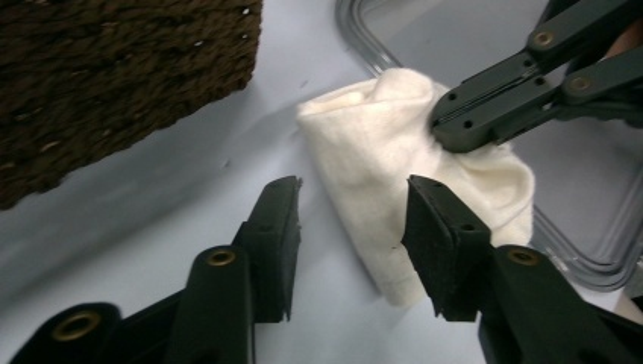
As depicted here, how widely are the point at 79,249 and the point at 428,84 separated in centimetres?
13.1

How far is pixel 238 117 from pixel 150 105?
0.117ft

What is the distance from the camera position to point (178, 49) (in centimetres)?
10.1

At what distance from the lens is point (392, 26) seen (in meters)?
0.183

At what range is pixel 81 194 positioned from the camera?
11.0 centimetres

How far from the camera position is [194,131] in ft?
0.425

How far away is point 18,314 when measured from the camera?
94 mm

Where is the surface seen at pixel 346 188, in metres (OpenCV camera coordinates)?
(0.008, 0.002, 0.115)

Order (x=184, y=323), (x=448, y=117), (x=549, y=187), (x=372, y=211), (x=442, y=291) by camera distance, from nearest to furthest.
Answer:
(x=184, y=323) → (x=442, y=291) → (x=372, y=211) → (x=448, y=117) → (x=549, y=187)

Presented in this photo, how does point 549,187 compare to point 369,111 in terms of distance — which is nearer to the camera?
point 369,111

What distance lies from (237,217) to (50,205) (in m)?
0.059

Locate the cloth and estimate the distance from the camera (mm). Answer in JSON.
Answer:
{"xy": [379, 152], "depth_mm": 109}

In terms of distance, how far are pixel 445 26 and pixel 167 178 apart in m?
0.177

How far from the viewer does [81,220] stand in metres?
0.107

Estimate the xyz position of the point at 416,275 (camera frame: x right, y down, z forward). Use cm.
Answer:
(2.9, 2.9, 10.2)

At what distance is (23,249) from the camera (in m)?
0.100

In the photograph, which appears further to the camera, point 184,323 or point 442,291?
point 442,291

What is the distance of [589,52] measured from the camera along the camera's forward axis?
0.130 m
